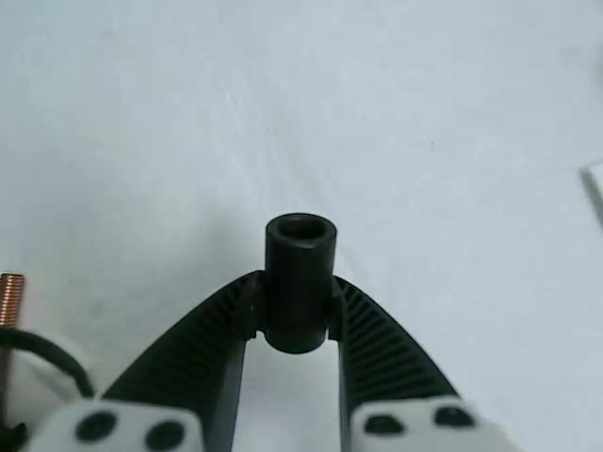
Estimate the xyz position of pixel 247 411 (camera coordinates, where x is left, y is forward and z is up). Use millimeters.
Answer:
(25, 172, -75)

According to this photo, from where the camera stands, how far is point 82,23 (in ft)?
0.645

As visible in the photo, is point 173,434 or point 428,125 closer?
point 173,434

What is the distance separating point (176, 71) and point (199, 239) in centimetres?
7.6

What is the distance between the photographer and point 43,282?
0.612 ft

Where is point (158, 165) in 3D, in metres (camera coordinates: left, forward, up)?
(0.066, 0.186, 0.027)

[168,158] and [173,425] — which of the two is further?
[168,158]

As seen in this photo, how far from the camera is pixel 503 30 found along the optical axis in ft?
0.583

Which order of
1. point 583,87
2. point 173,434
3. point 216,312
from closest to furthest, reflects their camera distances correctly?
point 173,434 → point 216,312 → point 583,87

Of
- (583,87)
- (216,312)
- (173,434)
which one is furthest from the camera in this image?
(583,87)

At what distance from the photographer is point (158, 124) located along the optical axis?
0.188 m

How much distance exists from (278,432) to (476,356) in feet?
0.274

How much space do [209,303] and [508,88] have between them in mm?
146

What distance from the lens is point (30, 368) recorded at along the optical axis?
0.184 m

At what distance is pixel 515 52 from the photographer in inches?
6.94

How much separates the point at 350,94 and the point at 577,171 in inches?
3.77

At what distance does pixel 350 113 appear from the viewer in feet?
0.591

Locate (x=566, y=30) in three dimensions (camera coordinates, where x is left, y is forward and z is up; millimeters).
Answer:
(-106, 175, 81)

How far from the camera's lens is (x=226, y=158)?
0.601ft

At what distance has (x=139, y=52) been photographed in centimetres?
19.2

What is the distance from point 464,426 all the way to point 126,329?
5.90 inches

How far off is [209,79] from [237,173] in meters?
0.045

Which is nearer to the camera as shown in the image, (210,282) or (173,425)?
(173,425)
